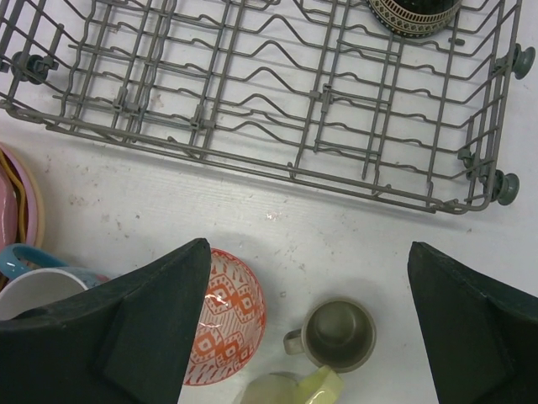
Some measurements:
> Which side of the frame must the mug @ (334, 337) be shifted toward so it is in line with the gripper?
Left.
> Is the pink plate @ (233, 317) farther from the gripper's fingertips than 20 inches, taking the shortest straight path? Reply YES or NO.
NO.
